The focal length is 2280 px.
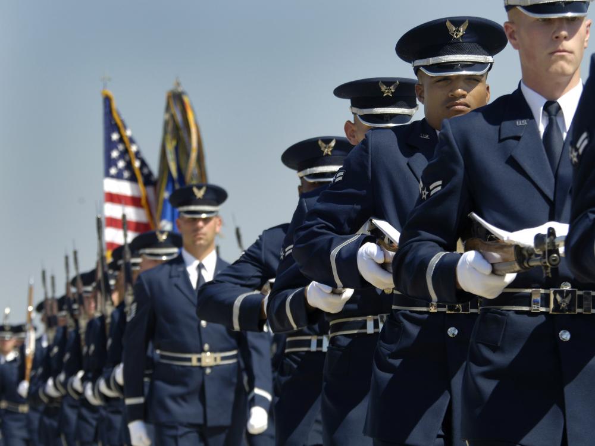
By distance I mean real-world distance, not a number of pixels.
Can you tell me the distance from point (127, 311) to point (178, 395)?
17.2ft

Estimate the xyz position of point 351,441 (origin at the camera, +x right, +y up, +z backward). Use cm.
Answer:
(22, -89, -928)

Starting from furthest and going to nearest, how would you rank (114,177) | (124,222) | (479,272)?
(114,177)
(124,222)
(479,272)

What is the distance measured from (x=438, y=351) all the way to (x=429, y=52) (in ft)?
4.85

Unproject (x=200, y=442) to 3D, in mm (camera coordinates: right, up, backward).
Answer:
(-678, -1541, -15983)

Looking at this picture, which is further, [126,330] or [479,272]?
[126,330]

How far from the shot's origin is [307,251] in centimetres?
898

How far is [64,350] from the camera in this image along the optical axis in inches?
1203

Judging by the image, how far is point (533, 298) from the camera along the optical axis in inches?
267

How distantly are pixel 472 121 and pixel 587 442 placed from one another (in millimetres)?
1273

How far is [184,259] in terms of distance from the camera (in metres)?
17.1

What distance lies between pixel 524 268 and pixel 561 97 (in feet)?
3.24

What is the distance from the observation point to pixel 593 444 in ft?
21.4

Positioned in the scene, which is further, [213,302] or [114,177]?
[114,177]

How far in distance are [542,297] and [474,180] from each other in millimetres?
539

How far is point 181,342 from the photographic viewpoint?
53.1 ft

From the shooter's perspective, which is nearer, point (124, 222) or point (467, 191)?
point (467, 191)

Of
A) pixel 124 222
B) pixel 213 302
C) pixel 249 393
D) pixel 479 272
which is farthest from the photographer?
pixel 124 222

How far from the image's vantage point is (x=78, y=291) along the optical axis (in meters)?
30.2

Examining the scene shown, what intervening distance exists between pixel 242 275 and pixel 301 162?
94 cm

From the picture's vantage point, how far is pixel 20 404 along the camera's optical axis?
35690mm

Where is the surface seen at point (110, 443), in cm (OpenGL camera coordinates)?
(-196, -232, -2396)

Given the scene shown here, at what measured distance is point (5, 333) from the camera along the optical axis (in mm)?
39920
